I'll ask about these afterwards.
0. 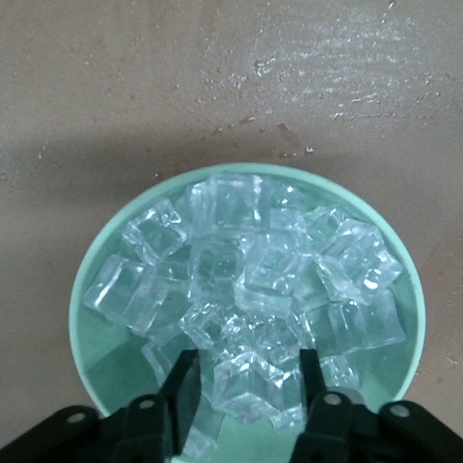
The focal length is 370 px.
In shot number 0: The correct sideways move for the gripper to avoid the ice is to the left.
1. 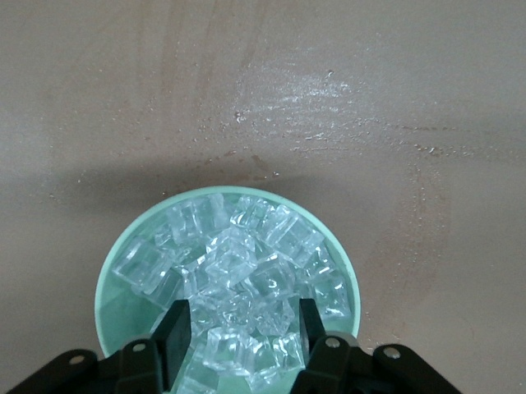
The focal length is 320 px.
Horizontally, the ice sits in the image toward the left.
